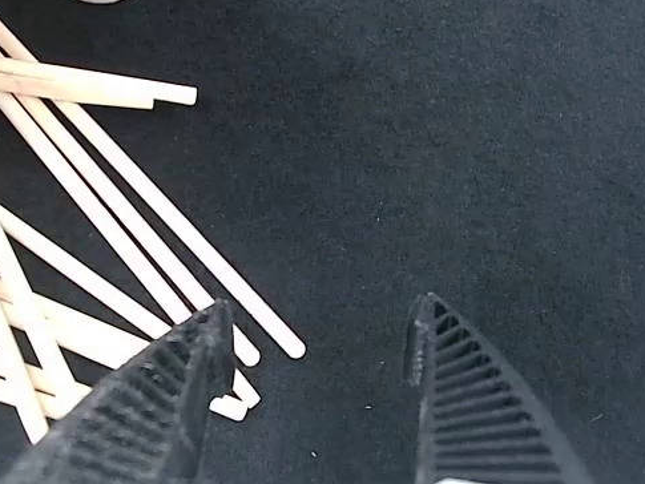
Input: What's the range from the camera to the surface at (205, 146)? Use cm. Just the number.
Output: 20.6
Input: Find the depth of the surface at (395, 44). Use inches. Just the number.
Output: 9.3
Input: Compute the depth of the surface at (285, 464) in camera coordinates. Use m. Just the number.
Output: 0.182
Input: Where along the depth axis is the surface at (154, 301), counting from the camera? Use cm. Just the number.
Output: 18.7
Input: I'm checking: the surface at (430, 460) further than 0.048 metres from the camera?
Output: yes
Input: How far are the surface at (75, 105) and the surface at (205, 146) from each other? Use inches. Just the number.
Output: 1.7
